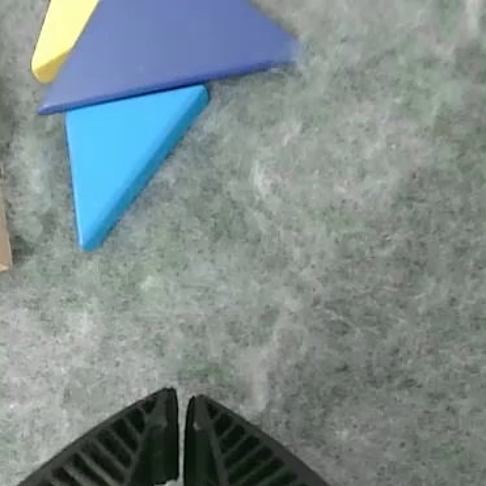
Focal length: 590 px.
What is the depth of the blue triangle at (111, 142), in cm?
14.6
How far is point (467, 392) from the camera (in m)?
0.131
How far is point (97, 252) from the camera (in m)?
0.148
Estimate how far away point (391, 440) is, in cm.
13.3
